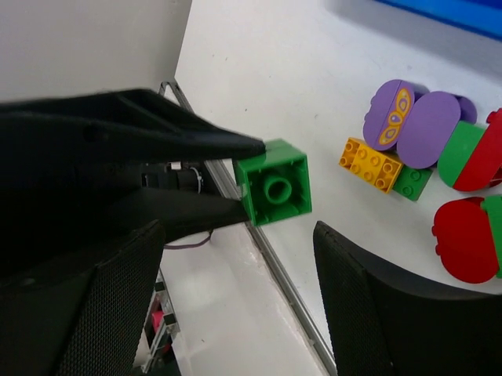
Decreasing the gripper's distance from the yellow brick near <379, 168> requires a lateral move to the right.
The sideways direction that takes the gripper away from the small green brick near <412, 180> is left.
